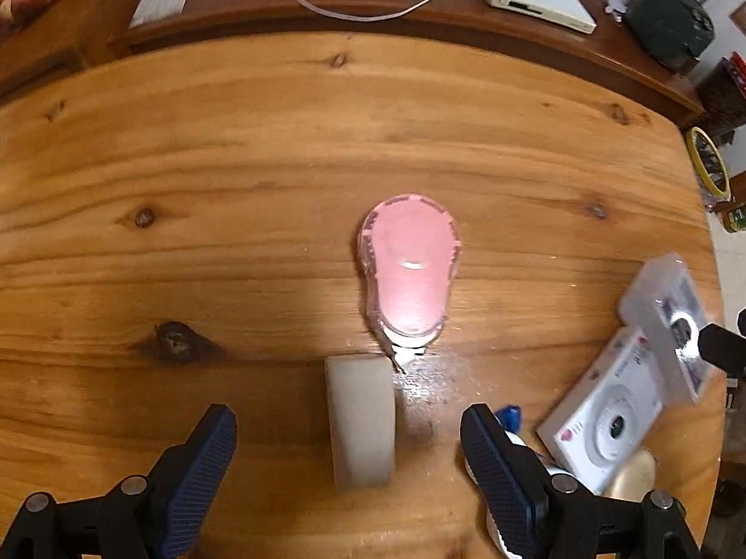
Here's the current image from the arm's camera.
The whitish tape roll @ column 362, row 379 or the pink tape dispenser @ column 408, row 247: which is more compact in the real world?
The whitish tape roll
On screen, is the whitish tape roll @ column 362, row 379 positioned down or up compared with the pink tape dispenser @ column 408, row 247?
Down
